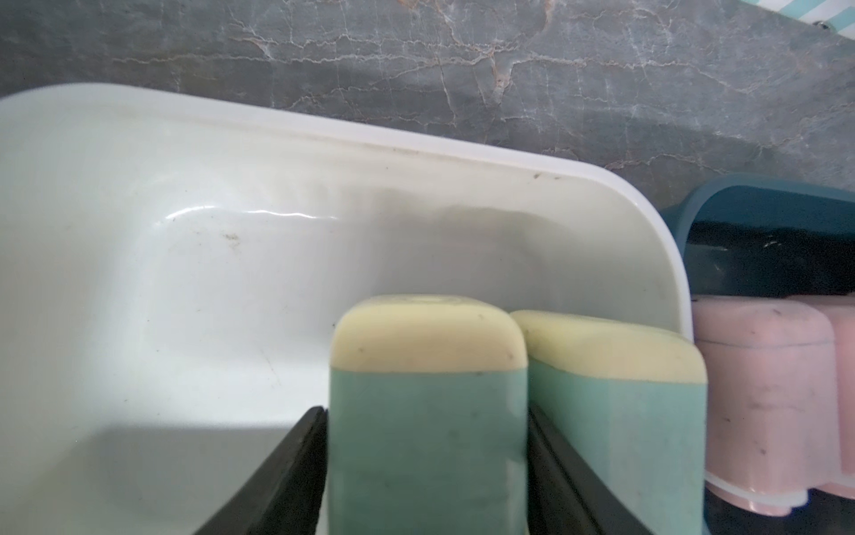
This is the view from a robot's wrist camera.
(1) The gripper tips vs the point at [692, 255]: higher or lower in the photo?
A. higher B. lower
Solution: B
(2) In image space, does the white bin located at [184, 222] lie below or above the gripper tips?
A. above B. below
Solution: A
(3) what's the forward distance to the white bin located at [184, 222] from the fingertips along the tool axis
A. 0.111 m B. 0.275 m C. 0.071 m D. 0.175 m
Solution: C
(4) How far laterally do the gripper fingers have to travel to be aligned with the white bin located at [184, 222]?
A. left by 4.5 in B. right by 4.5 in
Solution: A
